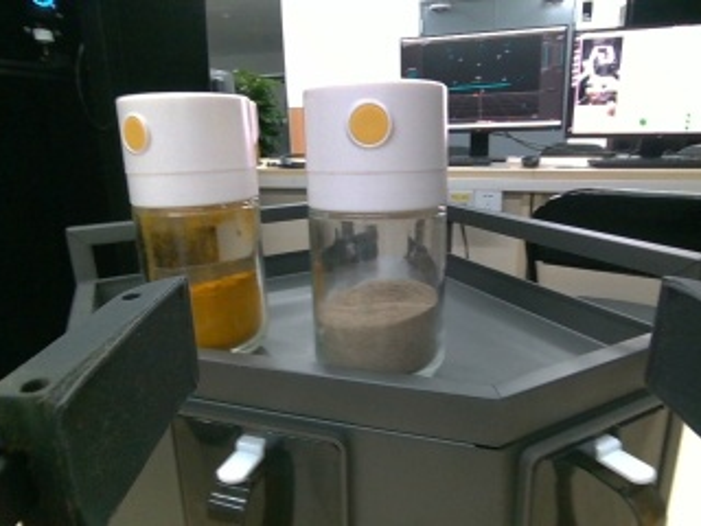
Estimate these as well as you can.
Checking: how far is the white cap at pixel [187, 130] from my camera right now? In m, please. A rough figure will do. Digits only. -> 0.22
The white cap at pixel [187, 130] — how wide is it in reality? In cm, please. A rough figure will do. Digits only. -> 6
